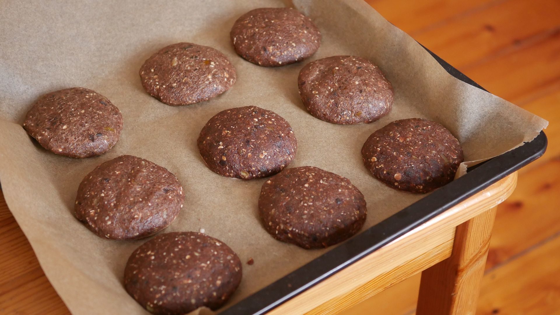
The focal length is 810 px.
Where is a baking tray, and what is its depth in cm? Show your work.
Pixel: (392, 223)
Edges: (219, 313), (542, 131)
Span in the image = sqrt((542 - 219)^2 + (313 - 131)^2) = 371 px
Physical span: about 26.5 cm
Depth = focal length * physical span / span in the image = 810 * 26.5 / 371 = 57.9 cm
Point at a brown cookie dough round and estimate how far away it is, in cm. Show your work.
Pixel: (129, 199)
Edges: (75, 203), (182, 193)
Span in the image = sqrt((182 - 75)^2 + (203 - 193)^2) = 107 px
Physical span: about 8.5 cm
Depth = focal length * physical span / span in the image = 810 * 8.5 / 107 = 64.3 cm
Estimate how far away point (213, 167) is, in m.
0.68
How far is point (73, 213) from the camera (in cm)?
64.6
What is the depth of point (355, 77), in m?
0.73
